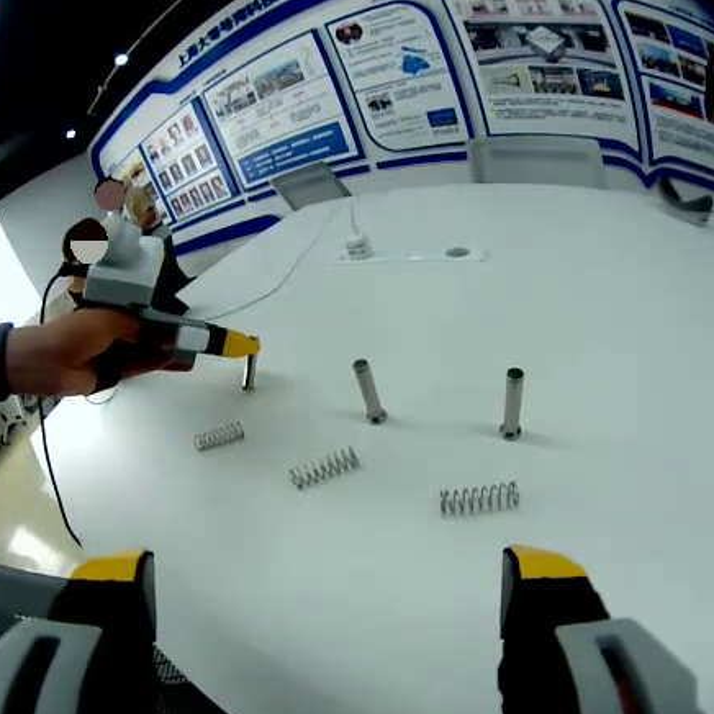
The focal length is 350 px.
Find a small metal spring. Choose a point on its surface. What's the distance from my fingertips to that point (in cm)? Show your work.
Where the fingertips would meet: pixel (339, 550), depth ≈ 12.5 cm
Small metal spring: pixel (339, 462), depth ≈ 26.1 cm
Ahead = object depth - fingertip depth = 26.1 - 12.5 = 13.6 cm
Right of the fingertips ≈ 0.4 cm
Down from the fingertips ≈ -0.8 cm
Total distance = √(ahead² + right² + down²) = √(13.6² + 0.4² + (-0.8)²) = 13.6 cm
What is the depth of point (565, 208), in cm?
53.8
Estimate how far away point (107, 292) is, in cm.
23.1
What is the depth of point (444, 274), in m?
0.438
